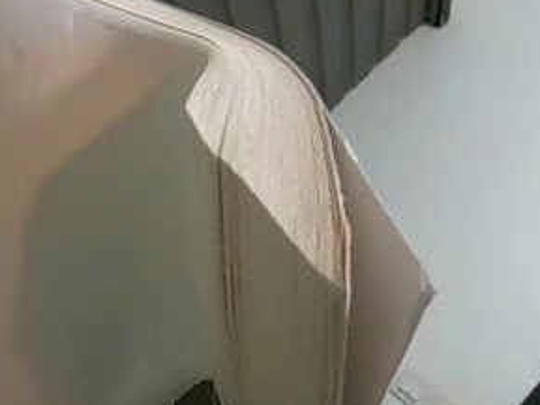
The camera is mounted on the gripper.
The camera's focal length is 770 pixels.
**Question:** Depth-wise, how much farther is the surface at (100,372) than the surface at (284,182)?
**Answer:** 2.5cm

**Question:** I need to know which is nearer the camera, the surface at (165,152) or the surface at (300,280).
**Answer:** the surface at (300,280)

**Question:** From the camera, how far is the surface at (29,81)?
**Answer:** 12.0cm

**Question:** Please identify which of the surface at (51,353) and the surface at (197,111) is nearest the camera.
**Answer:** the surface at (197,111)

